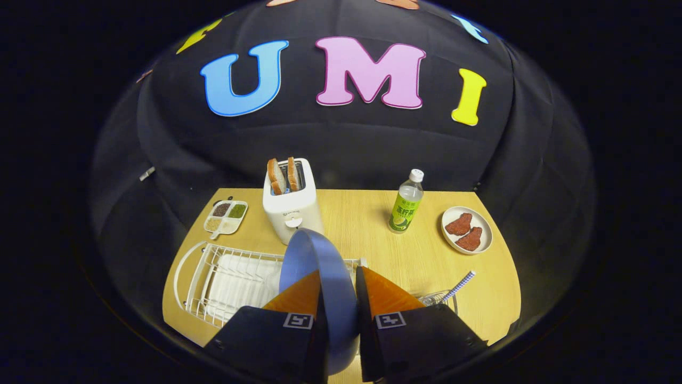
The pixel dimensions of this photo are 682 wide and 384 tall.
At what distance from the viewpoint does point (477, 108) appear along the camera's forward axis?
465 mm

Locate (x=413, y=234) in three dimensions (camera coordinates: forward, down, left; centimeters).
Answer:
(46.8, 11.9, -19.7)

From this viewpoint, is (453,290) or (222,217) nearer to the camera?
(453,290)

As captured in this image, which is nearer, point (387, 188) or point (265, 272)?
point (265, 272)

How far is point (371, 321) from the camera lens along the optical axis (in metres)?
0.066

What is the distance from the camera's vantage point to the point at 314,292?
96mm

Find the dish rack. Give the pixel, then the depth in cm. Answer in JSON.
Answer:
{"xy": [212, 277], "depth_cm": 32.8}

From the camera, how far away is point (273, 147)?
562 mm

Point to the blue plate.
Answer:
[314, 255]

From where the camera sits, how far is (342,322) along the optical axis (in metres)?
0.074

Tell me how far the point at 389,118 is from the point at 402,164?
0.220 metres

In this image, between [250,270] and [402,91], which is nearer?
[250,270]

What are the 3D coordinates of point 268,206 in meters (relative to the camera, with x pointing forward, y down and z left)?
(0.346, 0.017, 0.164)

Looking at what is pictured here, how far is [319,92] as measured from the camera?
43.3 centimetres

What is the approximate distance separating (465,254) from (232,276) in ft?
2.137

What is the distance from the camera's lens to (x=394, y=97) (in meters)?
0.460

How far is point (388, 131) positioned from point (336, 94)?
23.0 centimetres

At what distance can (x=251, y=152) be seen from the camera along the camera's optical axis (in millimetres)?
568

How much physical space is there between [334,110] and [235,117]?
1.142 ft
